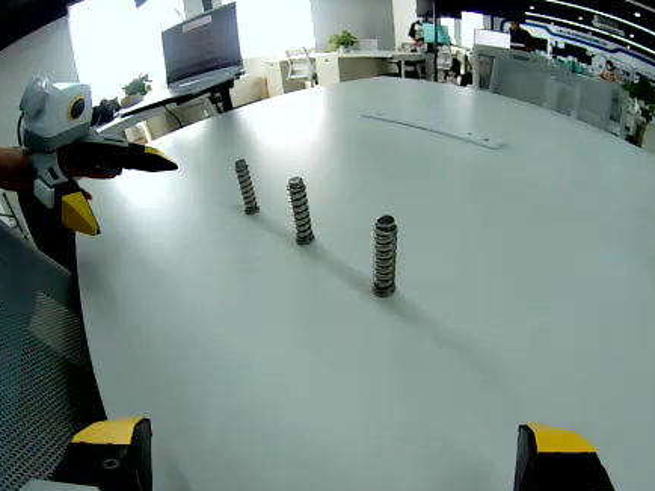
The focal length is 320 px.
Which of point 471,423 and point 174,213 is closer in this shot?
point 471,423

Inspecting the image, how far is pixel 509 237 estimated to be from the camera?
263 millimetres

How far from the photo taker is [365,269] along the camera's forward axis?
246 mm

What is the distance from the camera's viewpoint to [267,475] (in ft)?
0.418

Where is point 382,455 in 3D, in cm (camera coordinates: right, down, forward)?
(2.8, 10.3, 13.2)

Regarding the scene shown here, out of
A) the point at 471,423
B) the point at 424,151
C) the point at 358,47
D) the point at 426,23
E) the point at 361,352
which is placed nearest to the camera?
the point at 471,423

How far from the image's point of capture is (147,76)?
2.533 metres

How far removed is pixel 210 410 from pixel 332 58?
11.809 ft

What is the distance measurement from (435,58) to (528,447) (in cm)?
380.7

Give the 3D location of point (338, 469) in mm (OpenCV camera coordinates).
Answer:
(6, 108, 129)

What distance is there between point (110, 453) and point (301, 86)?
4.325m

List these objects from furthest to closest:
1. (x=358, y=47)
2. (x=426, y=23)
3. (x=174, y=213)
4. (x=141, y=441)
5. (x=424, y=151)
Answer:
(x=358, y=47) → (x=426, y=23) → (x=424, y=151) → (x=174, y=213) → (x=141, y=441)

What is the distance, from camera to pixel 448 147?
454mm

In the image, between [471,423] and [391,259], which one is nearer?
[471,423]

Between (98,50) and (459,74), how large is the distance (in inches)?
180.35

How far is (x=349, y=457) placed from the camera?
5.25 inches

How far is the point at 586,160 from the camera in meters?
0.422

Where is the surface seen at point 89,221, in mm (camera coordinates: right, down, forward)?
(-176, -22, 190)

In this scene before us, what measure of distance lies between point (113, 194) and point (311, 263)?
431 millimetres

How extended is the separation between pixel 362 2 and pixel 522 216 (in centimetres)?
502.7

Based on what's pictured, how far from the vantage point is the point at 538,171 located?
1.241 feet

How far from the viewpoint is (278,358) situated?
18.7 cm

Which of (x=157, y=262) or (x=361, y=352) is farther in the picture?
(x=157, y=262)
